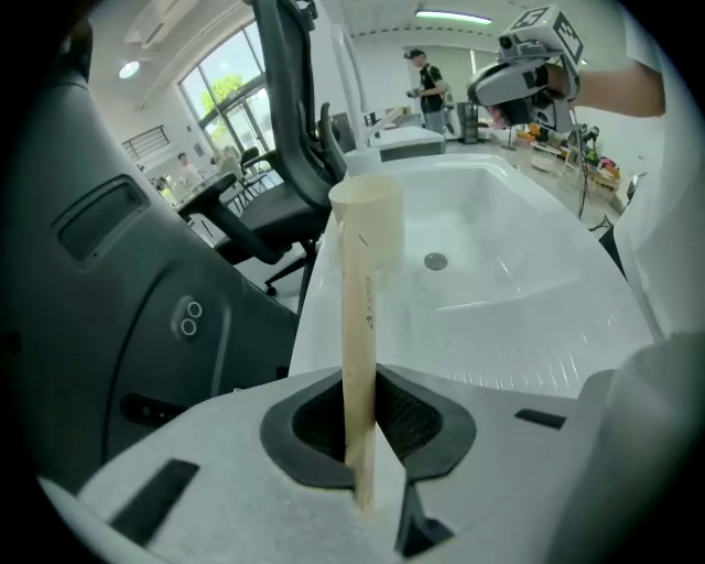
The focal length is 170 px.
Prompt: Estimate how far from the lens the pale wooden toiletry stick at <358, 320> is.
Response: 8.1 cm.

Prompt: which one closer to camera, the surface at <372, 223> or the surface at <221, 284>?
Response: The surface at <372, 223>.

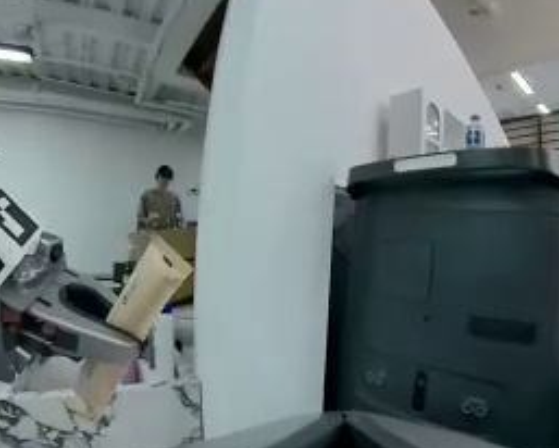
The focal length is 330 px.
Prompt: Estimate how far from the lens the tube at <148, 283> is.
Response: 28.7 cm.

Prompt: which one closer to camera, the surface at <333, 1> or the surface at <420, 185>?
Response: The surface at <420, 185>.

